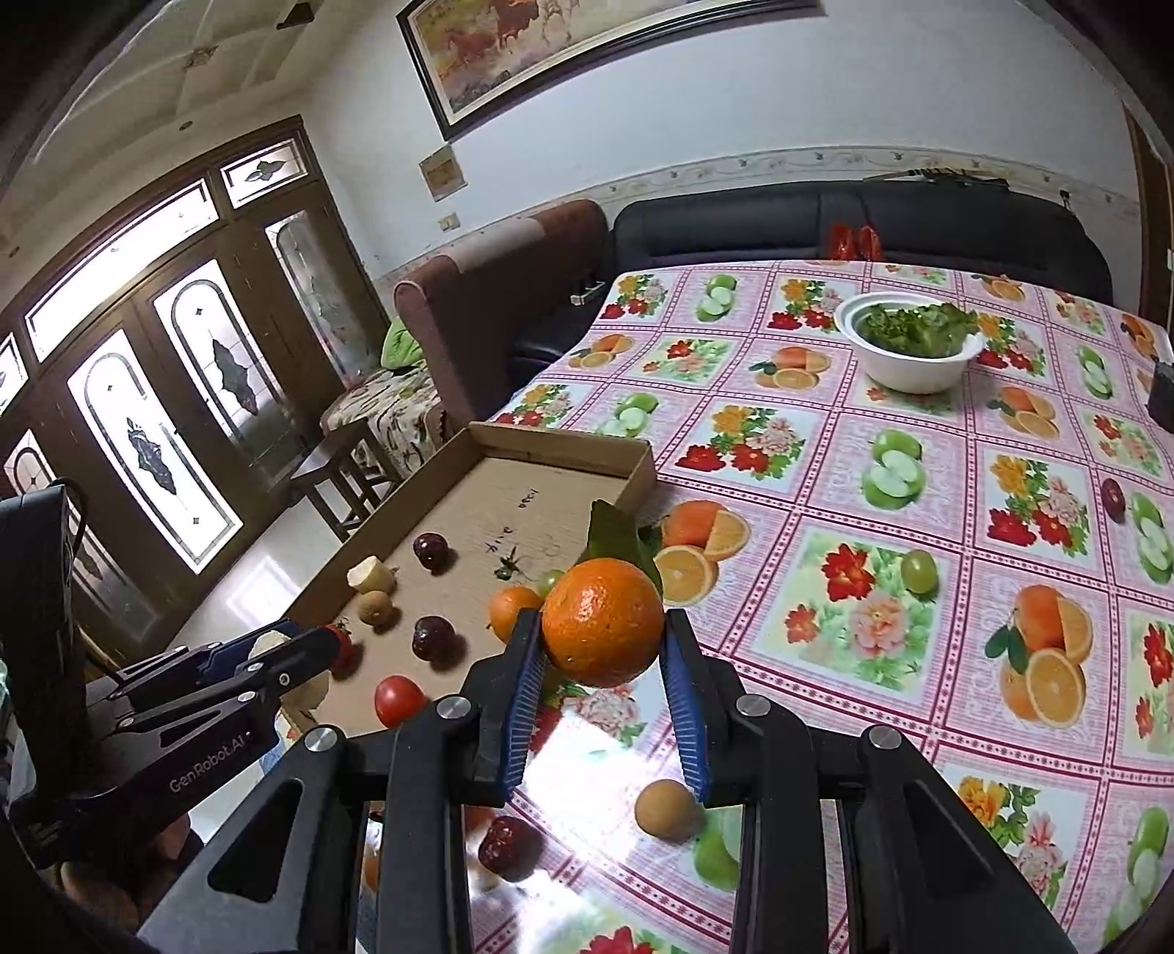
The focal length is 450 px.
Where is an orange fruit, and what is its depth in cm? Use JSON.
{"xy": [601, 614], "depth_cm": 10.6}
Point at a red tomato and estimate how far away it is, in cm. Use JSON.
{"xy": [397, 697], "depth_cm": 22.0}
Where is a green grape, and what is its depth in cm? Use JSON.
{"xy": [919, 571], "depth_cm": 20.2}
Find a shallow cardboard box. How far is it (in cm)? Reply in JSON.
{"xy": [499, 488], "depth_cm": 39.4}
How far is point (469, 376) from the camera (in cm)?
141.9
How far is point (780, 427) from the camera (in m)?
0.35
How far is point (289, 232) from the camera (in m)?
2.15
